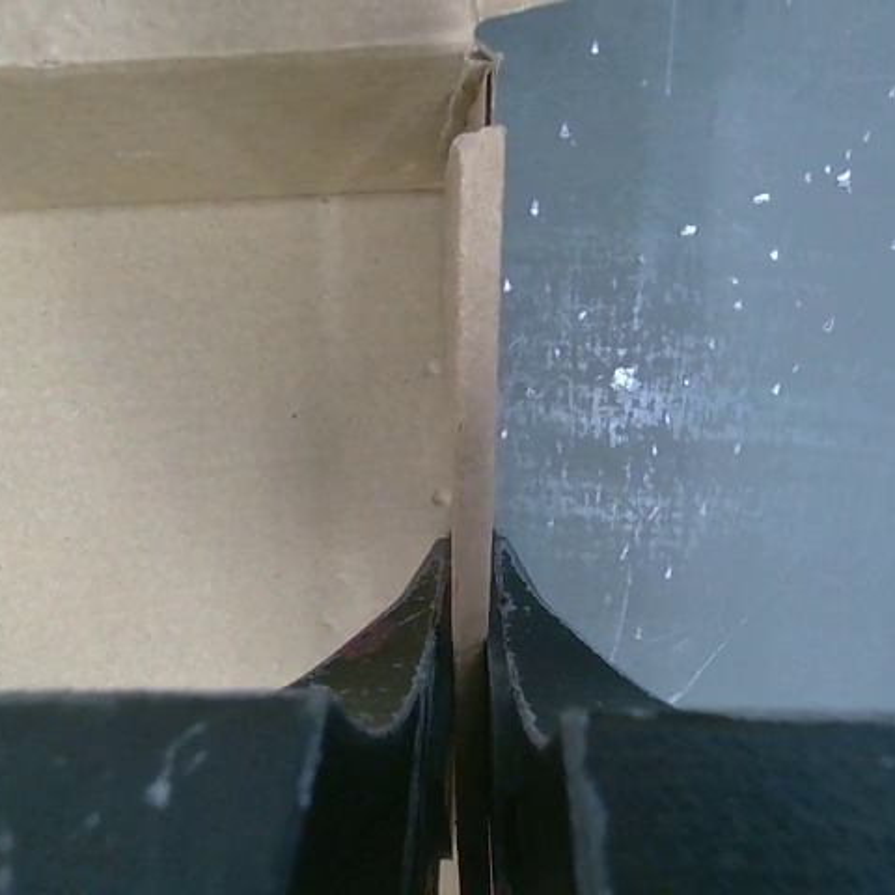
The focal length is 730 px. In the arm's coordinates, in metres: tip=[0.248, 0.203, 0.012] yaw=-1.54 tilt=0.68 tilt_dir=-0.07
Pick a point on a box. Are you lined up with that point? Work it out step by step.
Box: pixel (202, 228)
Spot straight below the gripper: (474, 547)
Gap right in the image: about -0.049 m
Gap up in the image: about 0.063 m
Image right, in the arm's axes = (cos(yaw), sin(yaw)) = (cos(-1.54), sin(-1.54)) = (0.031, -1.000)
Image up, in the arm's axes = (-sin(yaw), cos(yaw)) = (1.000, 0.031)
Move = gap right * image right + gap up * image up = -0.049 * (0.031, -1.000) + 0.063 * (1.000, 0.031) = (0.061, 0.051) m
Target = tip + move = (0.248, 0.203) + (0.061, 0.051) = (0.309, 0.254) m
Length of the move = sqrt(0.061^2 + 0.051^2) = 0.080 m
Lined up (within 0.02 m)? 0.080 >= 0.02, so no
